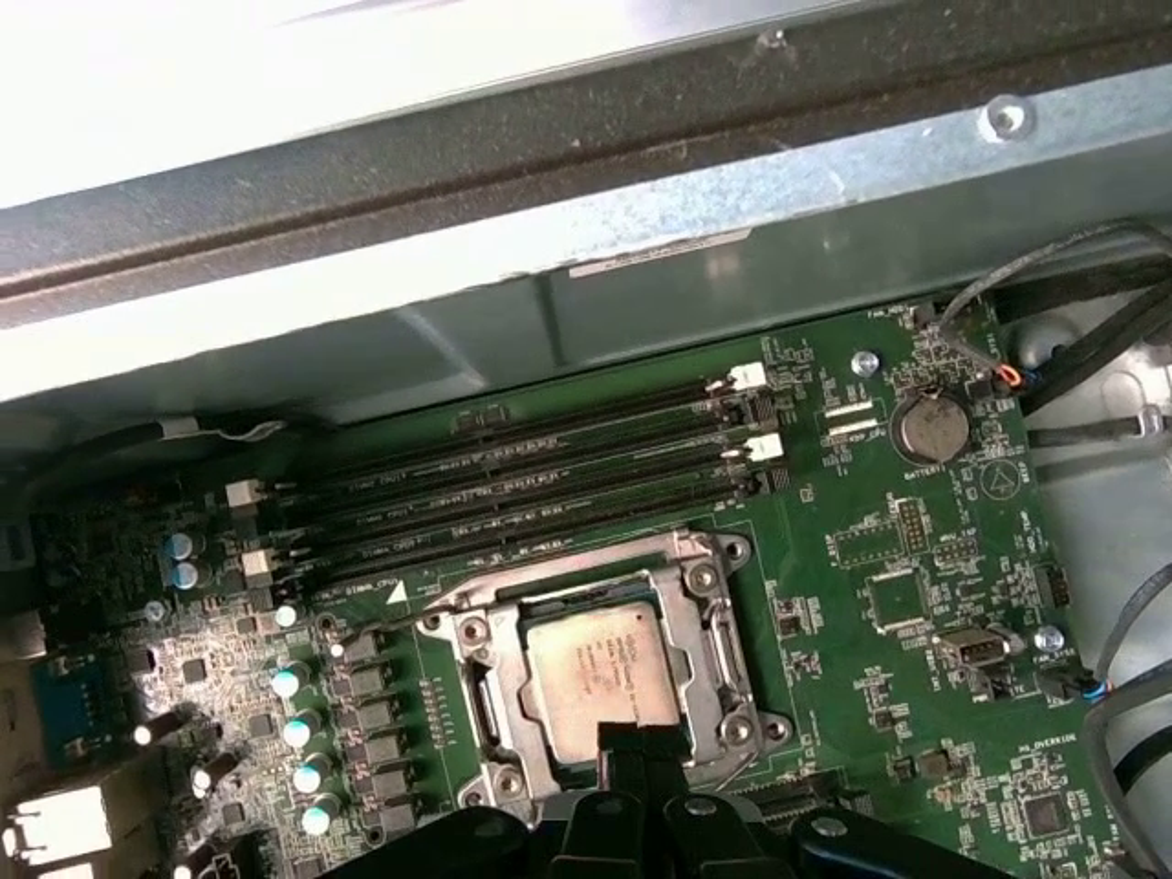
Q: To pick up the coin battery, how wide is it across?
A: 22 mm
Q: how far between the cpu cover @ (x=718, y=645) and the coin battery @ (x=929, y=431)
A: 89 mm
Q: how far away is the coin battery from the camera in this shot
A: 215 mm
